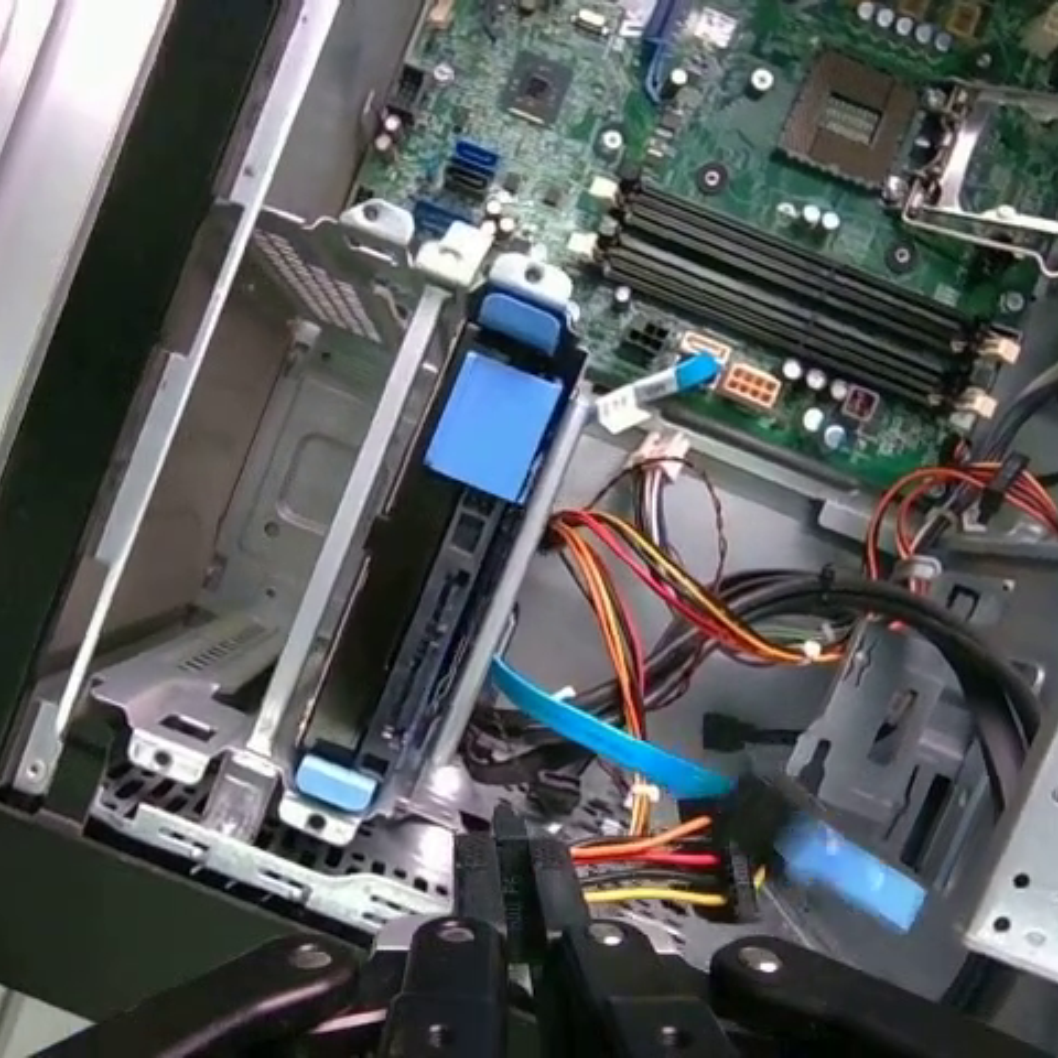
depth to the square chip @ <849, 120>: 312 mm
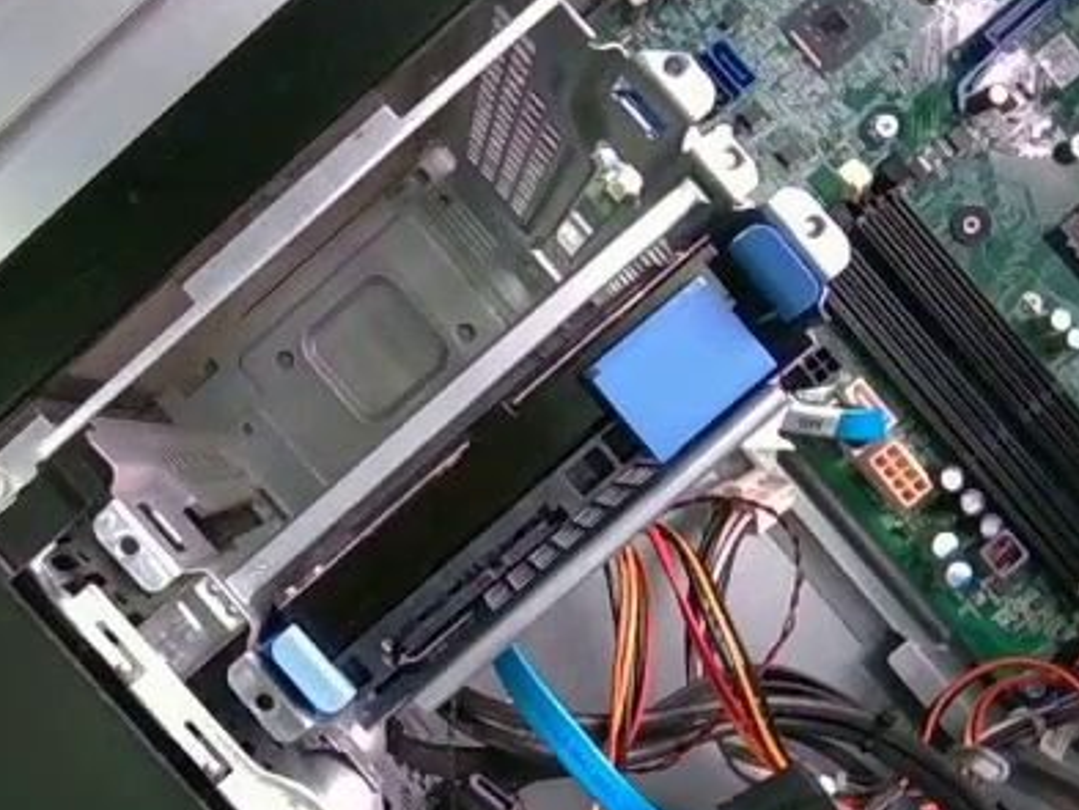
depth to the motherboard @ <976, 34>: 315 mm
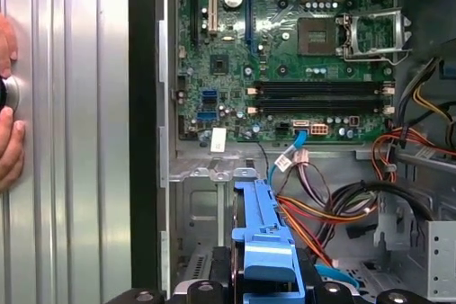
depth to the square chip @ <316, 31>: 400 mm
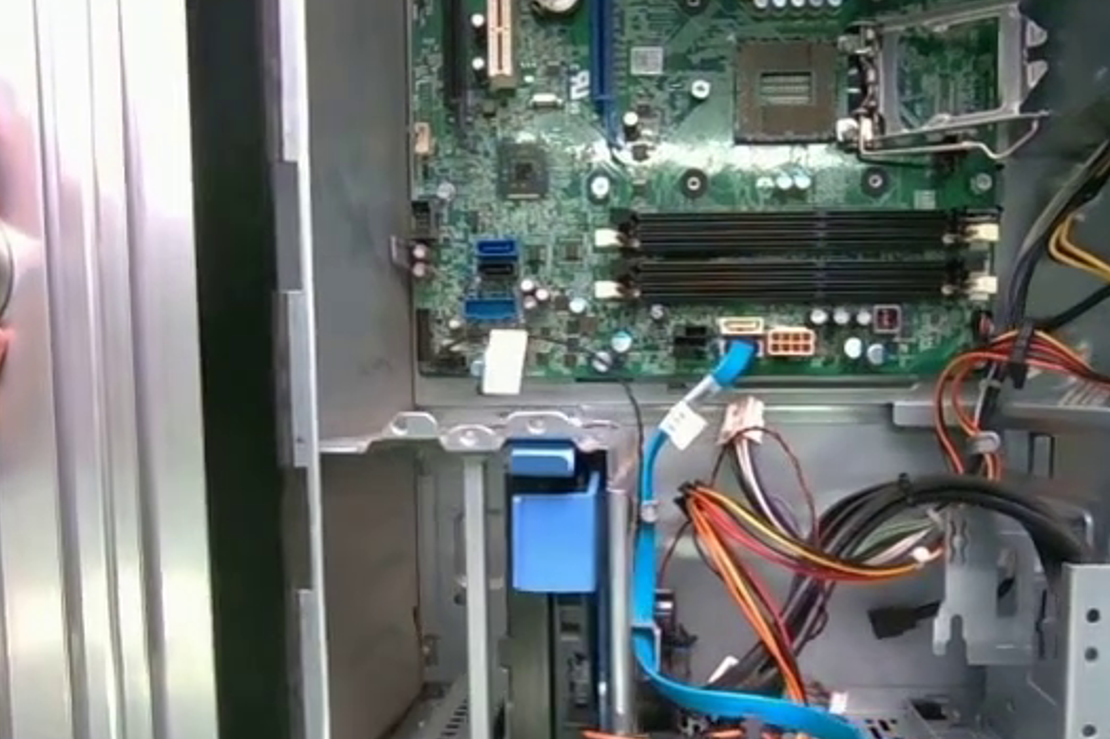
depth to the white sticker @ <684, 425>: 304 mm
